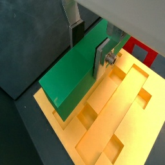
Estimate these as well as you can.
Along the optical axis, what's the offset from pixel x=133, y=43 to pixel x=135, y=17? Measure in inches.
Approx. -9.0 inches.
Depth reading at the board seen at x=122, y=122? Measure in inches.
Approx. 7.8 inches.
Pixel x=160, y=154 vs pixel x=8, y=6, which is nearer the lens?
Pixel x=160, y=154.
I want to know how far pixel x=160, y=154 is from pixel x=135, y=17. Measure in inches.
Approx. 10.2 inches.
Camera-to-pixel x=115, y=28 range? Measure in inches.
Approx. 3.8 inches.
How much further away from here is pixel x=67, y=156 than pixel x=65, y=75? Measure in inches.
Approx. 4.2 inches.
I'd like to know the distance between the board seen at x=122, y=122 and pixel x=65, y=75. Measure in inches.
Approx. 5.6 inches.
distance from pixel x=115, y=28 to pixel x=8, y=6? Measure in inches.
Approx. 12.1 inches.
